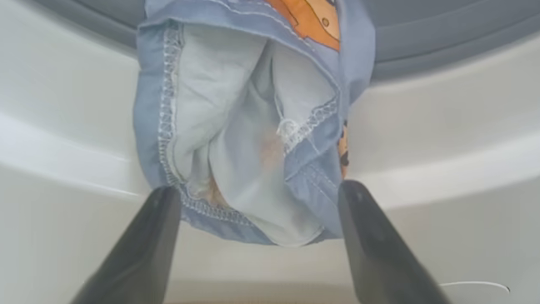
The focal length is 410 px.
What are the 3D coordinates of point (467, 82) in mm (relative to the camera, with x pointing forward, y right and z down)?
(194, 94, -33)

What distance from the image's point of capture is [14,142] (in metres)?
0.198

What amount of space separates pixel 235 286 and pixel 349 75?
0.666ft

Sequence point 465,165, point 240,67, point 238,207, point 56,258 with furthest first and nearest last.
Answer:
1. point 56,258
2. point 465,165
3. point 238,207
4. point 240,67

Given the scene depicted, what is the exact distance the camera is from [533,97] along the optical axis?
0.199 meters

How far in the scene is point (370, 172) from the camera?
0.235m

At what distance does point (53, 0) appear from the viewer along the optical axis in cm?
15.7

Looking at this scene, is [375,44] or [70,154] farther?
[70,154]

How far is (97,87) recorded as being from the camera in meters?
0.188

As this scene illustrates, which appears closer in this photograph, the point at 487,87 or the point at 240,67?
the point at 240,67

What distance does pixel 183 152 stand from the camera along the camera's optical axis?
0.167 metres

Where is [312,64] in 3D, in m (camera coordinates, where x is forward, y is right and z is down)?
(0.154, 0.016, -0.033)

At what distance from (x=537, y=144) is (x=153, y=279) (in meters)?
0.211

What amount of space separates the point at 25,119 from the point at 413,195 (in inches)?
8.19

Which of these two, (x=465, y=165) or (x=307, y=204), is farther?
(x=465, y=165)

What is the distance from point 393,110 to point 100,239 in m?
0.190

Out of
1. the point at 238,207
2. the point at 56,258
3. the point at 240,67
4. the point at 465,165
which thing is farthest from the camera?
the point at 56,258

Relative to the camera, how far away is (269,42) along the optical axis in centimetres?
15.0

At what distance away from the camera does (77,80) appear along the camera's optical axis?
0.184 m

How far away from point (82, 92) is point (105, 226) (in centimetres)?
9.1

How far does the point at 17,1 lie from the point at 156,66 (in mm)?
62

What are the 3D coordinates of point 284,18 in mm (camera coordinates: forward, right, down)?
(142, 5, -46)

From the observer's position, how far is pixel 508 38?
17.6 cm
